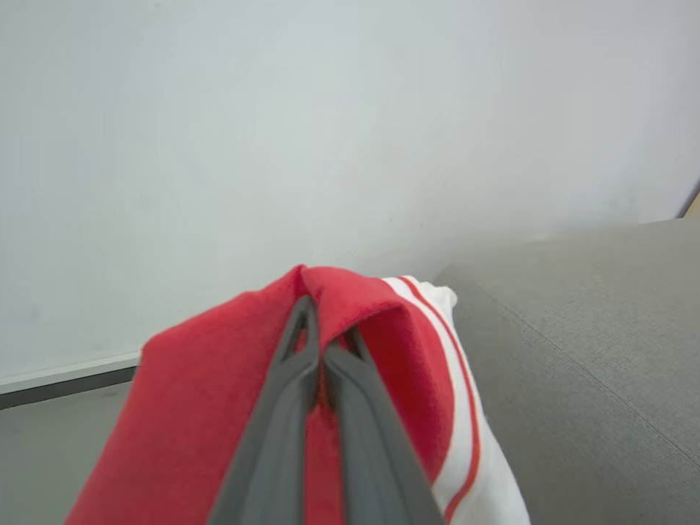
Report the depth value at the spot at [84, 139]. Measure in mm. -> 441 mm
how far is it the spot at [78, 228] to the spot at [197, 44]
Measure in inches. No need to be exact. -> 12 in
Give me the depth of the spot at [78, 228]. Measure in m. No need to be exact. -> 0.49 m
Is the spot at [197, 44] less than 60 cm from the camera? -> Yep
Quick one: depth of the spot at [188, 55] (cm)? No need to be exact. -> 46 cm
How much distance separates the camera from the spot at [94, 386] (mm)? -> 621 mm
